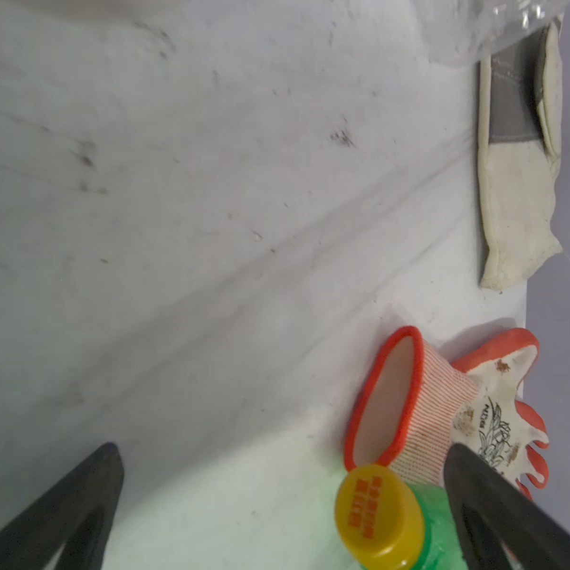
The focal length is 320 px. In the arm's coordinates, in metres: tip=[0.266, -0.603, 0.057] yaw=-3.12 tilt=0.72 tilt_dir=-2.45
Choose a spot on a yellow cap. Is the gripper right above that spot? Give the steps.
Yellow cap: pixel (379, 516)
Going straight down, the gripper lands at: (235, 423)
Error right in the picture ≈ 0.039 m
Error up in the picture ≈ -0.029 m
Picture right, in the arm's axes = (cos(yaw), sin(yaw)) = (cos(-3.12), sin(-3.12)) = (-1.000, -0.022)
Picture up, in the arm's axes = (-sin(yaw), cos(yaw)) = (0.022, -1.000)
Move = error right · picture right + error up · picture up = 0.039 · (-1.000, -0.022) + (-0.029) · (0.022, -1.000) = (-0.040, 0.028) m
Target = tip + move = (0.266, -0.603) + (-0.040, 0.028) = (0.226, -0.575) m
Distance to move = √((-0.040)² + 0.028²) = 0.049 m
Lined up (within 0.02 m)? 0.049 ≥ 0.02, so no
